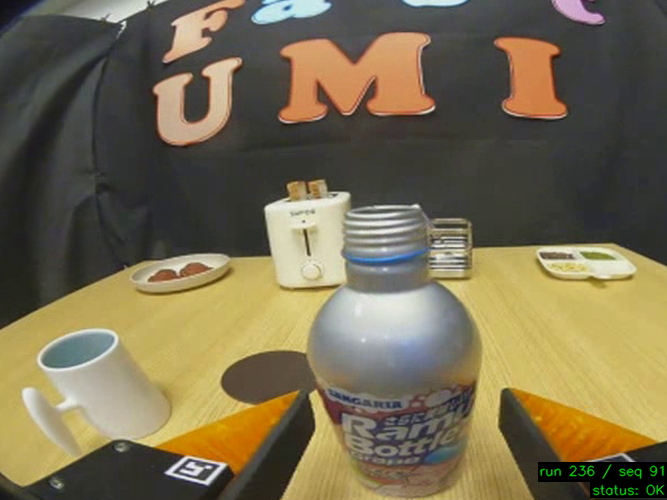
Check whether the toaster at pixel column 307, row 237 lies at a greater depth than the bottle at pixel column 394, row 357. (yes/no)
Yes
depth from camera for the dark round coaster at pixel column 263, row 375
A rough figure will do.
33cm
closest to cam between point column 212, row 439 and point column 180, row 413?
Point column 212, row 439
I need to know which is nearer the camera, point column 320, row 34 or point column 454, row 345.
Point column 454, row 345
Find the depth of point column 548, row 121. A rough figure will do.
69cm
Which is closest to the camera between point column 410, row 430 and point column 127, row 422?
Point column 410, row 430
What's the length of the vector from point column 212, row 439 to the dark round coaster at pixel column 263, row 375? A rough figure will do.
24cm
